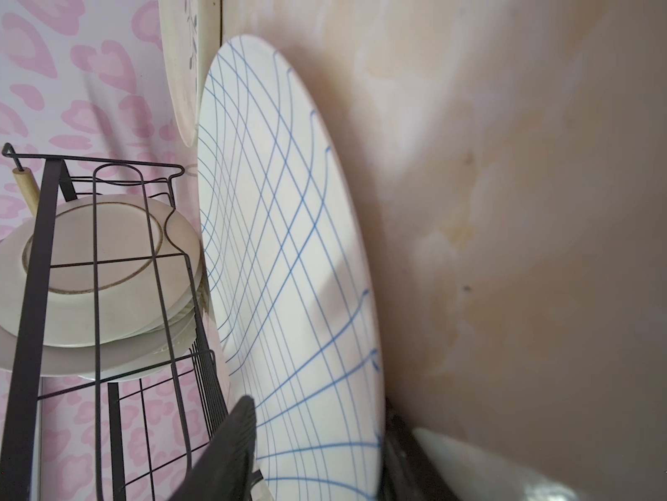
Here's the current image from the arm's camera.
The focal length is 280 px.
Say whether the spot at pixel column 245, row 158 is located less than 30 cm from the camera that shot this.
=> yes
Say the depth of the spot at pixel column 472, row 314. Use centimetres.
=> roughly 6.4 cm
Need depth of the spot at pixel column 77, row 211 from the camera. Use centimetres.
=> roughly 32.4 cm
